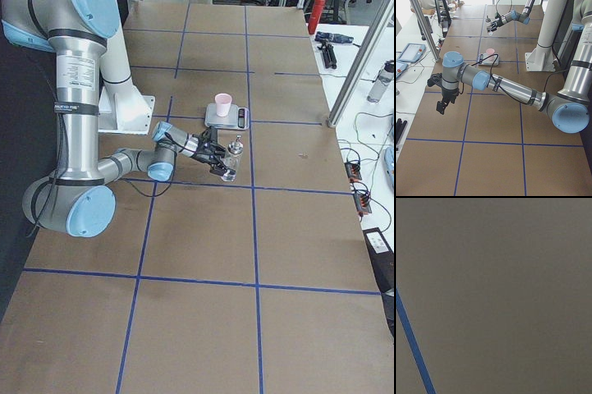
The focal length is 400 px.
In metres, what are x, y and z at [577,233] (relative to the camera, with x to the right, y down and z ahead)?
(0.097, -0.074, 0.503)

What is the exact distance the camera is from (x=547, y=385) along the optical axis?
46.1 cm

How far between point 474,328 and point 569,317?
0.111 metres

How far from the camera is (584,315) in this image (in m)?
0.476

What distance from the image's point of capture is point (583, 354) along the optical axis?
465 mm

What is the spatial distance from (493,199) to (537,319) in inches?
6.60

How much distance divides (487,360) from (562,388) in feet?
0.296

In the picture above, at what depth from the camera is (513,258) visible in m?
0.505

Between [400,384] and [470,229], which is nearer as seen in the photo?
[400,384]

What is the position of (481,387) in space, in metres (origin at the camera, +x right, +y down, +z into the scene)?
(-0.015, 0.108, 0.469)

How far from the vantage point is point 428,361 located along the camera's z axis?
0.484m

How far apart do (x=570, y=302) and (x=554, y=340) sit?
48mm

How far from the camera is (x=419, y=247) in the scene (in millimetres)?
525

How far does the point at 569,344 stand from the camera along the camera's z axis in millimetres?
470

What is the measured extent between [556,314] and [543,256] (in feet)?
0.240

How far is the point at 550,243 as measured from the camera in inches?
19.83

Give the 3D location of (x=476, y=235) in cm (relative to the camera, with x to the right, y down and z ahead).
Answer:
(-2.2, -7.7, 51.9)

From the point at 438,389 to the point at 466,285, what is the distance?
0.441 feet

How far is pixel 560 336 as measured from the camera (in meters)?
0.473

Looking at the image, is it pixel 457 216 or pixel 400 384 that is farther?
pixel 457 216
